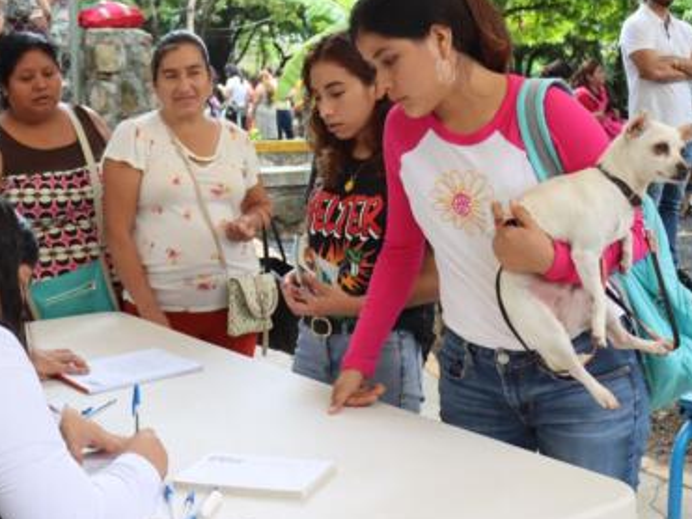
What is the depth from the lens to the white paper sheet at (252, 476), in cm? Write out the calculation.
Edges: (183, 468), (325, 481)
True size across the line of sight ≈ 24.3 cm
Size in pixels = √((325 − 183)² + (481 − 468)²) = 143 px
Focal length ≈ 1150 px
Distance = focal length × true size / size in pixels = 1150 × 24.3 / 143 = 195.4 cm
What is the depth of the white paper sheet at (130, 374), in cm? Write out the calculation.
Edges: (63, 382), (196, 361)
True size across the line of sight ≈ 31.7 cm
Size in pixels = √((196 − 63)² + (382 − 361)²) = 135 px
Distance = focal length × true size / size in pixels = 1150 × 31.7 / 135 = 270.0 cm
